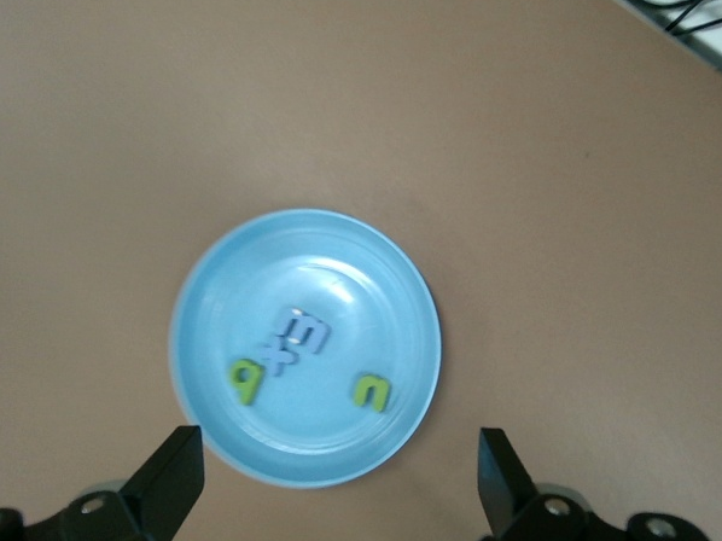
How far does the blue plate at (208, 380) sit from point (30, 92)?
Straight line: 30.4 centimetres.

I need the actual distance from point (298, 283) to point (436, 97), not the on-screen one.
Approximately 18.1 centimetres.

How far from point (343, 27) is point (414, 79)?
Estimated: 7.5 centimetres.

is the blue plate at (208, 380) closer than 20 centimetres to the camera
No.

What distance is point (343, 27) from the camera at?
Roughly 38.4 centimetres from the viewpoint.

